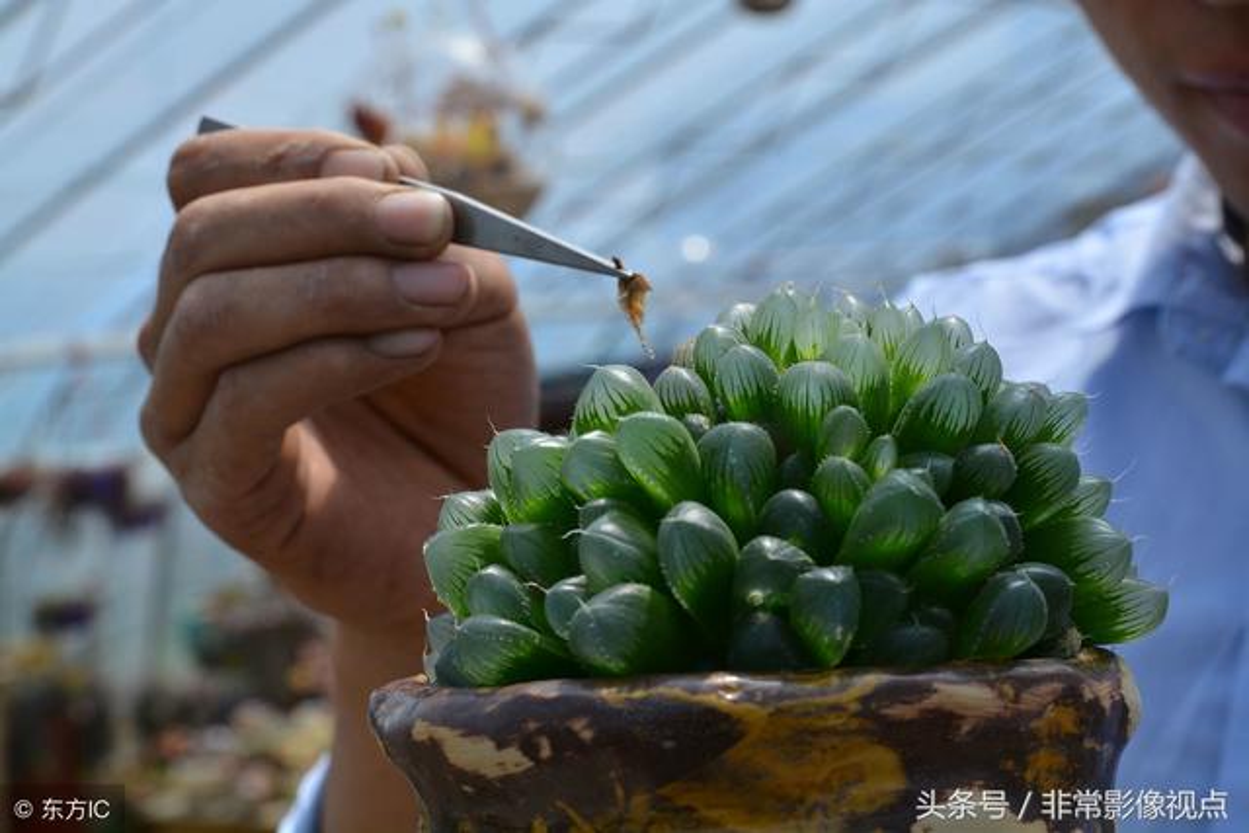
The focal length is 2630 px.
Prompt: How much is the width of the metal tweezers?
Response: 9 mm

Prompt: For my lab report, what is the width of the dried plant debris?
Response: 8 mm

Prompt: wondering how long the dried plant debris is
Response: 25 mm

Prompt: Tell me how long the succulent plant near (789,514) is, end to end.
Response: 132 mm

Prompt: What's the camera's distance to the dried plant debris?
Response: 639 mm

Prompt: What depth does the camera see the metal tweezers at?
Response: 642 mm

